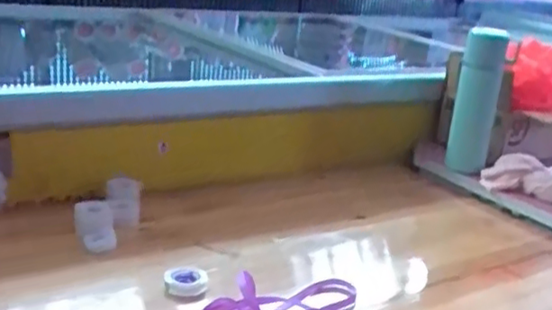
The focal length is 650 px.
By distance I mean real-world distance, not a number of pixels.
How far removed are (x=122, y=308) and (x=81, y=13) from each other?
4.086ft

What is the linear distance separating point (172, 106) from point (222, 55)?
1.67 m

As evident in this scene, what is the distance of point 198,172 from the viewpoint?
1.06m

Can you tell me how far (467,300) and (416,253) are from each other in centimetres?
12.4

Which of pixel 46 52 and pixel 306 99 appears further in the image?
pixel 46 52

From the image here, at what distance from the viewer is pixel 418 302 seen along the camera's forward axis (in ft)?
2.44

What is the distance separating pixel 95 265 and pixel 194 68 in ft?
6.14

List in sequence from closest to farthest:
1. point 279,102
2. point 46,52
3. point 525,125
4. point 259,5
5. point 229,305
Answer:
point 229,305, point 279,102, point 525,125, point 46,52, point 259,5

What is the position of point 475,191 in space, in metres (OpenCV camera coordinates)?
(0.333, 0.061, 1.084)

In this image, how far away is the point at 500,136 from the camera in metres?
1.15

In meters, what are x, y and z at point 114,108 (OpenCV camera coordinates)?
(-0.209, -0.061, 0.847)

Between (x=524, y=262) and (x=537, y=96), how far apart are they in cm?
41.0

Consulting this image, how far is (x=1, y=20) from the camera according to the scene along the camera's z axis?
1598 millimetres

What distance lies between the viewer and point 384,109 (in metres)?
1.21

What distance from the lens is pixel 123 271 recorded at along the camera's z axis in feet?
2.39

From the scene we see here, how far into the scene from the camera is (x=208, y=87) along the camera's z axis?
0.98 metres

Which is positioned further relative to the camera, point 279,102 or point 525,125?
point 525,125

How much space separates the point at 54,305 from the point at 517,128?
0.86 m

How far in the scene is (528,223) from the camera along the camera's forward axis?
1023 mm

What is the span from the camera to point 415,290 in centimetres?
77.8

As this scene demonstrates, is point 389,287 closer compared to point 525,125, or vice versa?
point 389,287

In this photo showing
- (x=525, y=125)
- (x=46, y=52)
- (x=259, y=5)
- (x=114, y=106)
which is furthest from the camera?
(x=259, y=5)

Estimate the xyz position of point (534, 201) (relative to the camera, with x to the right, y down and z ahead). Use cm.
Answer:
(40.7, 7.4, 102.7)
